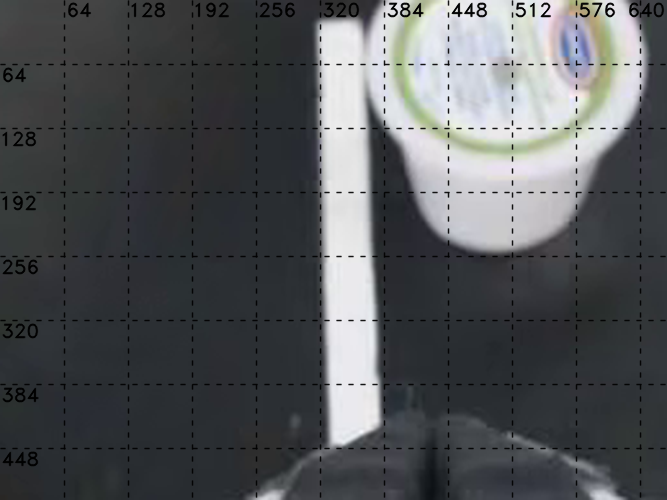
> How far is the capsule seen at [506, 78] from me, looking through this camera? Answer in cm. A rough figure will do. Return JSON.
{"result_cm": 30}
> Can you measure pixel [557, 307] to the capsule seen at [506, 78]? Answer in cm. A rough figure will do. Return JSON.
{"result_cm": 5}
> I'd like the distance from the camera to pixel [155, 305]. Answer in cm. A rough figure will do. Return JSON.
{"result_cm": 33}
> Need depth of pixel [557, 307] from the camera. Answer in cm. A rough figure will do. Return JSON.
{"result_cm": 32}
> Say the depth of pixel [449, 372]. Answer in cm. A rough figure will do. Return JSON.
{"result_cm": 32}
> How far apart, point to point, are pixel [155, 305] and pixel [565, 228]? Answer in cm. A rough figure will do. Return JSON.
{"result_cm": 8}
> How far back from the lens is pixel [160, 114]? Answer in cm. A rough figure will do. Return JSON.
{"result_cm": 35}
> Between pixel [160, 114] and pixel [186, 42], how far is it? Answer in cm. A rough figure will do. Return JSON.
{"result_cm": 2}
